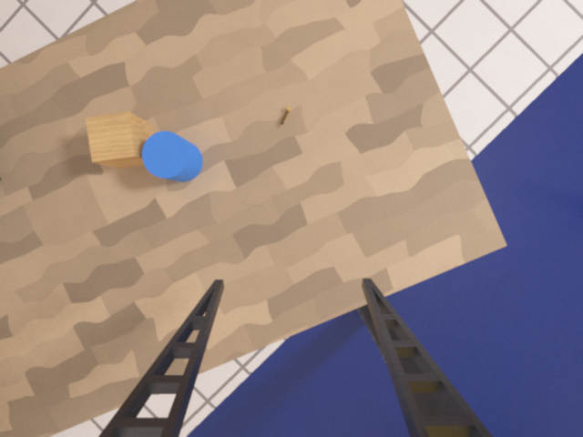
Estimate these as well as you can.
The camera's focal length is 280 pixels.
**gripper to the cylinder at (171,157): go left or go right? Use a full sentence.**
Relative to the gripper, the cylinder at (171,157) is on the left.

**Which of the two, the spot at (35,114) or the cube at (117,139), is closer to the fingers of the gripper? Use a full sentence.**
Between the spot at (35,114) and the cube at (117,139), the closer to the fingers is the cube at (117,139).

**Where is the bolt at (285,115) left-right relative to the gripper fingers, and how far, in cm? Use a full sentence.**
The side offset from the fingertips to the bolt at (285,115) works out to 0.6 cm to the left.

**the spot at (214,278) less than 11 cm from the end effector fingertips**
No

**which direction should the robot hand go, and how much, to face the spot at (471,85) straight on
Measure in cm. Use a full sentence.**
The horizontal and vertical correction to target the spot at (471,85) is 16.4 cm to the right and 9.0 cm up.

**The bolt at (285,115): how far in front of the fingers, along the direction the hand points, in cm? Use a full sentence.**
In the pointing direction, the distance still to close between the jaws and the bolt at (285,115) is 15.8 cm.

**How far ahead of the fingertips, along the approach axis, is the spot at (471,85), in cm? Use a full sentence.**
The gripper's remaining advance to be level with the spot at (471,85) is 16.7 cm.

